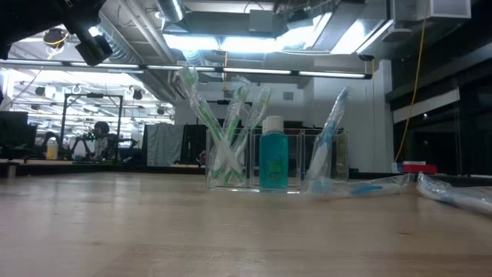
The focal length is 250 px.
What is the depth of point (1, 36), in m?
0.352
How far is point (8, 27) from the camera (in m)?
0.341
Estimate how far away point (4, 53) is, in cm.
36.8
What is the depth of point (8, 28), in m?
0.343
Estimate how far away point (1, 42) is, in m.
0.363
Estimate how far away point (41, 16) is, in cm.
33.3
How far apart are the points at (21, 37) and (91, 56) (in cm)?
10.8
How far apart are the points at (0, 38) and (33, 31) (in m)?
0.047
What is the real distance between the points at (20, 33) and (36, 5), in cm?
6.2
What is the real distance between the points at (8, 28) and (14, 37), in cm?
1.9
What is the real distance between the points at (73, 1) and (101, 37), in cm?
6.1
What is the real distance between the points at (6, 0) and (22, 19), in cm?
2.4
